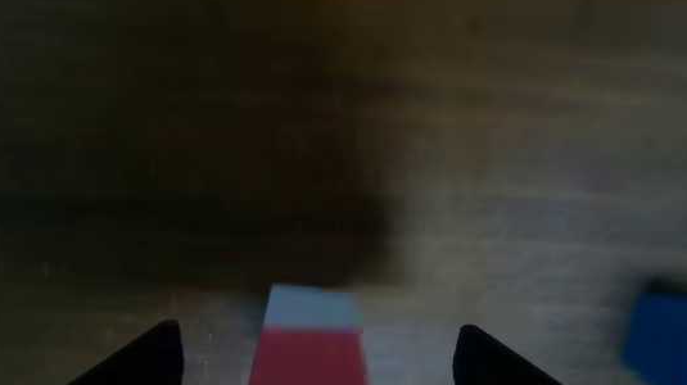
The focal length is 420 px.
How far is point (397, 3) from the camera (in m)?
0.112
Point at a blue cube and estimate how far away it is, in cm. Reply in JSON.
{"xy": [682, 342], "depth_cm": 11.8}
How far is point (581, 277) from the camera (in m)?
0.131
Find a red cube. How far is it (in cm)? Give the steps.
Pixel: (311, 374)
Endpoints: (251, 377), (365, 377)
Apparent size = 365 - 251 = 114 px
Physical size: about 2.5 cm
Distance from the camera = focal length * physical size / apparent size = 420 * 2.5 / 114 = 9.2 cm
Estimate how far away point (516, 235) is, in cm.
12.8
